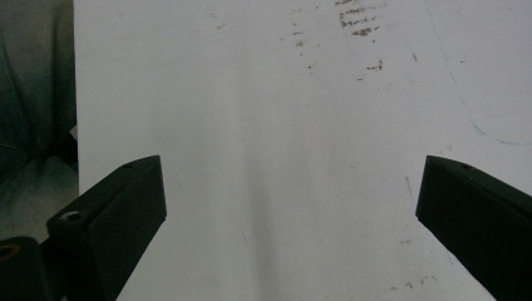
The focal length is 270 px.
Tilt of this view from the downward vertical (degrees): 13 degrees
